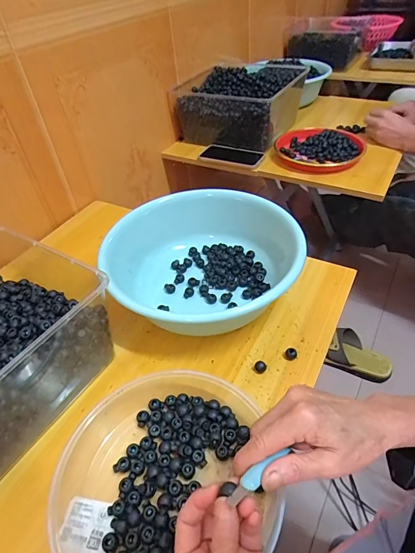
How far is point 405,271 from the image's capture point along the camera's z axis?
1.221m

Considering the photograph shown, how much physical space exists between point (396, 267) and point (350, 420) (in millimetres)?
1115

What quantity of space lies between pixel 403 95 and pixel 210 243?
3.686 ft

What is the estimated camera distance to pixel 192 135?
97.5 centimetres

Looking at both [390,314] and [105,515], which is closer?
[105,515]

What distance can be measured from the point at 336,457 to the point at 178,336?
0.283m

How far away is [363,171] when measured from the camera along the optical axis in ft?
2.681

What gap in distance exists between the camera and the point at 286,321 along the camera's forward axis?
52.6 cm

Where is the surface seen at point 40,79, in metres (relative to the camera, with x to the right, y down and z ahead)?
(-0.299, -0.353, 0.627)

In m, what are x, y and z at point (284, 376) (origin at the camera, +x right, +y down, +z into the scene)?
(0.100, 0.130, 0.459)

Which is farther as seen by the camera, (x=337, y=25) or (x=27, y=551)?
(x=337, y=25)

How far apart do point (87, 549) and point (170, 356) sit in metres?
0.224

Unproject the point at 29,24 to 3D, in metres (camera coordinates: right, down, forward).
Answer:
(-0.295, -0.418, 0.582)

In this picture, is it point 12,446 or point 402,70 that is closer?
point 12,446

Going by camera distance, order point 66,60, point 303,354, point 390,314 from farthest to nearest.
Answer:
point 390,314
point 66,60
point 303,354

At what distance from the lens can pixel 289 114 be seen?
107.8 cm

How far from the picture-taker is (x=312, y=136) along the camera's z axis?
919mm

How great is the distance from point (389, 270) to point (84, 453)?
1.177m

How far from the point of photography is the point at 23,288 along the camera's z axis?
0.540 m

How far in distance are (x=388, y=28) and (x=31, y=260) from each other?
1.514 metres

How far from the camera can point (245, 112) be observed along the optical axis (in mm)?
861

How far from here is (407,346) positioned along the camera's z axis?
1057mm

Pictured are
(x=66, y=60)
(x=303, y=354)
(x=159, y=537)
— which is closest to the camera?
(x=159, y=537)
